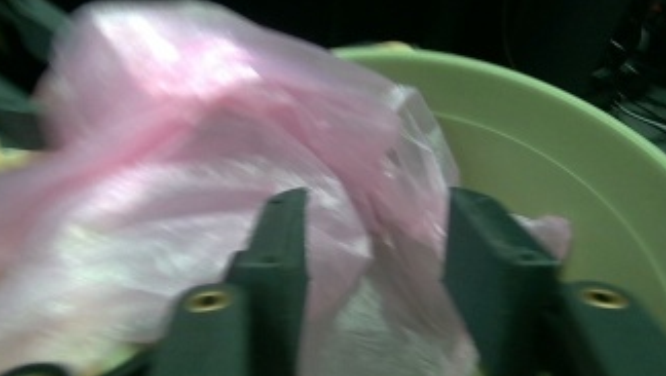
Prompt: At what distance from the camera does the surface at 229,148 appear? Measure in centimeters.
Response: 12.9 cm.

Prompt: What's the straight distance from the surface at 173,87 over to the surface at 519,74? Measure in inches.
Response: ~6.5 in

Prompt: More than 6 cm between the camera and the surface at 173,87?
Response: yes

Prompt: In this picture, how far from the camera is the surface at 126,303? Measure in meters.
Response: 0.094 m from the camera.

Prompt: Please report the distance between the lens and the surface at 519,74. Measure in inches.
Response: Somewhere near 8.6 in.

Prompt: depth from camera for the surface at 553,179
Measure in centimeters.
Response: Depth: 22.0 cm.

